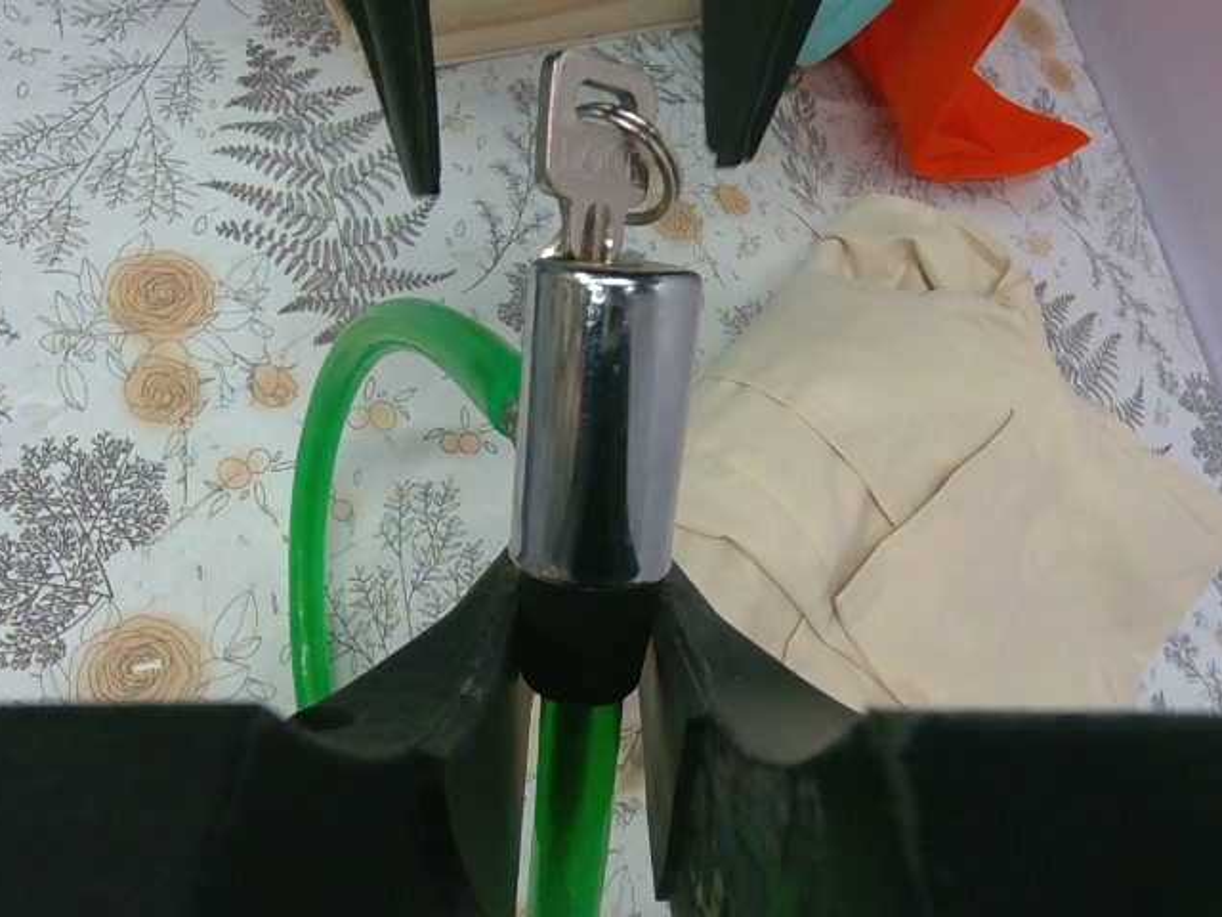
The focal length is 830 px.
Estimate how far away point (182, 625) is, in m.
0.289
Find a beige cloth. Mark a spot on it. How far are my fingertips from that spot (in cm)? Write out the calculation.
Where the fingertips would meet: at (585, 569), depth ≈ 14.9 cm
Beige cloth: at (944, 535), depth ≈ 32.2 cm
Ahead = object depth − fingertip depth = 32.2 − 14.9 = 17.3 cm
Right of the fingertips ≈ 13.9 cm
Down from the fingertips ≈ 0.8 cm
Distance = √(ahead² + right² + down²) = √(17.3² + 13.9² + 0.8²) = 22.2 cm
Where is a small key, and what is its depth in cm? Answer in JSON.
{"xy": [590, 170], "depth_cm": 9.8}
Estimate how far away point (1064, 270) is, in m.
0.500
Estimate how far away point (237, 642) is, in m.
0.293
